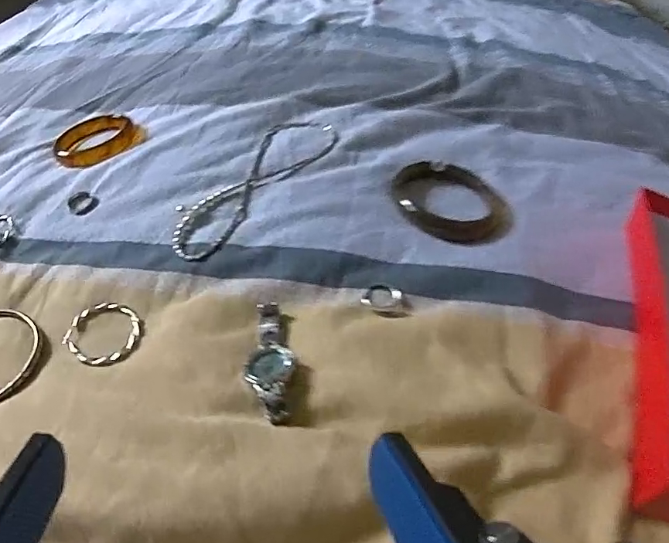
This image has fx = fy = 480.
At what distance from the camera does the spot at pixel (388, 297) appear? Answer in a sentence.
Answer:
Relative to the camera, the spot at pixel (388, 297) sits at a depth of 24.9 cm.
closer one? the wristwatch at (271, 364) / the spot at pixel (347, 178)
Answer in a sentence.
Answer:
Looking at the wristwatch at (271, 364) and the spot at pixel (347, 178), the camera sits closer to the wristwatch at (271, 364).
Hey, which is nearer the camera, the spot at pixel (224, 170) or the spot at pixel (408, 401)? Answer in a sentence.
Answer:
When the spot at pixel (224, 170) and the spot at pixel (408, 401) are compared by distance to the camera, the closer is the spot at pixel (408, 401).
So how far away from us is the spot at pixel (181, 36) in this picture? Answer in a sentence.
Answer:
Along the camera's viewing axis, the spot at pixel (181, 36) is 55.8 cm out.
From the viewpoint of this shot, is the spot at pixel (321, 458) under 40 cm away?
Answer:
Yes
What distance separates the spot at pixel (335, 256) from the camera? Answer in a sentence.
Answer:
From the viewpoint of this photo, the spot at pixel (335, 256) is 26.8 cm away.
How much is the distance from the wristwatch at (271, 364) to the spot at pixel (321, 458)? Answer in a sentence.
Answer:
The real-world distance between the wristwatch at (271, 364) and the spot at pixel (321, 458) is approximately 5.2 cm.
